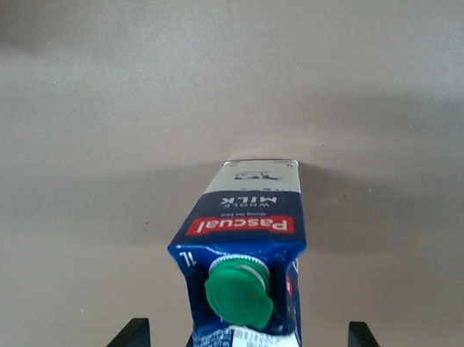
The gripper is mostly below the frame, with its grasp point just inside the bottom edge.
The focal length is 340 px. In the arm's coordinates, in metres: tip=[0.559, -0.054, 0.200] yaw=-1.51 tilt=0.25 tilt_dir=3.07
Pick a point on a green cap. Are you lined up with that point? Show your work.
Green cap: at (238, 283)
Spot straight below the gripper: (250, 332)
Offset right in the picture: about -0.005 m
Offset up in the picture: about 0.030 m
Picture right, in the arm's axes = (cos(yaw), sin(yaw)) = (cos(-1.51), sin(-1.51)) = (0.061, -0.998)
Picture up, in the arm's axes = (-sin(yaw), cos(yaw)) = (0.998, 0.061)
Move = offset right * picture right + offset up * picture up = -0.005 * (0.061, -0.998) + 0.030 * (0.998, 0.061) = (0.030, 0.007) m
New position = tip + move = (0.559, -0.054) + (0.030, 0.007) = (0.589, -0.047) m
Distance to move = sqrt(0.030^2 + 0.007^2) = 0.031 m
Lined up (within 0.02 m)? 0.031 >= 0.02, so no
